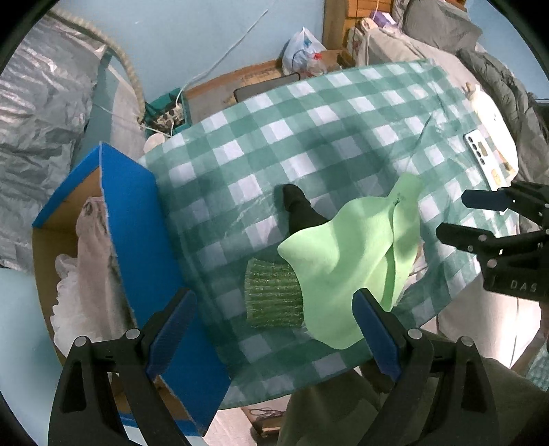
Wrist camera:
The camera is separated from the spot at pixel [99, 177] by 18.8 cm.
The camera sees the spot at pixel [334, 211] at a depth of 23.1 cm.
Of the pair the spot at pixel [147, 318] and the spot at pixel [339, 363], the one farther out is the spot at pixel [339, 363].
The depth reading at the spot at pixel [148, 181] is 23.4 cm.
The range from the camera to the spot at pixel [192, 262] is 23.7 cm.
